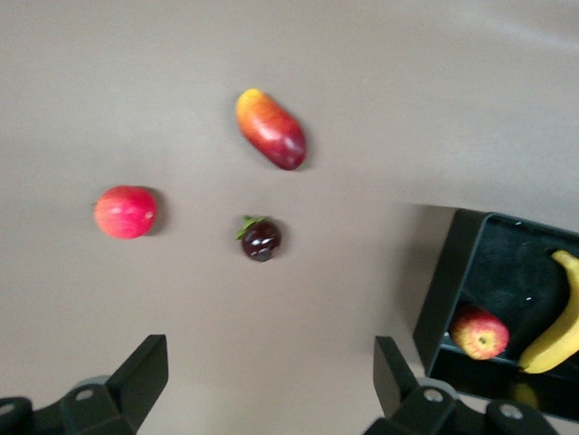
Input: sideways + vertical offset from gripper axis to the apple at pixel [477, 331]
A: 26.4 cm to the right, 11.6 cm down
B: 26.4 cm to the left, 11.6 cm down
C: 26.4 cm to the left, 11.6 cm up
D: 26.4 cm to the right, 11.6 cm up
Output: A
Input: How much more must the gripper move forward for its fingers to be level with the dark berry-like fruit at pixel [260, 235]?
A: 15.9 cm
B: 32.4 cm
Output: B
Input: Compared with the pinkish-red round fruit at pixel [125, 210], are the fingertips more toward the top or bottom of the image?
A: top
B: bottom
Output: B
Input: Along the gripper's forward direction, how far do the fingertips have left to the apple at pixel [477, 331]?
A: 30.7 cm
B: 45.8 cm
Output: A
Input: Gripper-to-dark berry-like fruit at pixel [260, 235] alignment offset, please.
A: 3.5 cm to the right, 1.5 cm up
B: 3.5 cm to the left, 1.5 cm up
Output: B
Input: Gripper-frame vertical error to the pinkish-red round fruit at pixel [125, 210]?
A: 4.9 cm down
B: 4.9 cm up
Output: B
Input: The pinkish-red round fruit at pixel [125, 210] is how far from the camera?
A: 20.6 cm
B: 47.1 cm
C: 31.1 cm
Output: B
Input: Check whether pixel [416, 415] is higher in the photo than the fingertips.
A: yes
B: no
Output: B
